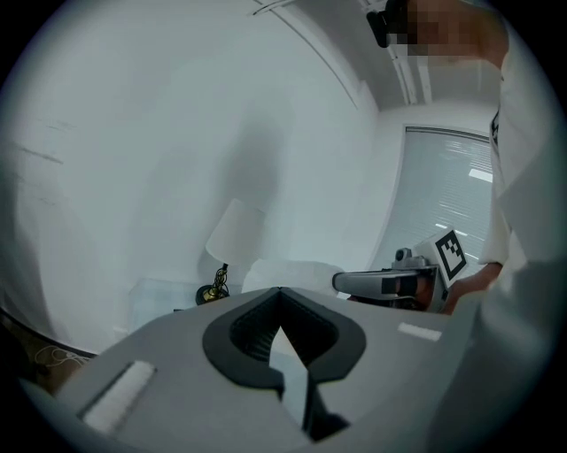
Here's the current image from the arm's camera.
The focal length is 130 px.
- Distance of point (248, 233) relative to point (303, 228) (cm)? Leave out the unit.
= 42
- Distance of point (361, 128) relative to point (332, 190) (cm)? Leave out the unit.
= 67
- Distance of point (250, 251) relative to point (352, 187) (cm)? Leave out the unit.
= 94
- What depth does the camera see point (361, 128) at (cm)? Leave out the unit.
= 88
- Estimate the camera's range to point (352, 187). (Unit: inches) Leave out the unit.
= 38
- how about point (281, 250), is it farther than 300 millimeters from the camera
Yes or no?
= Yes.
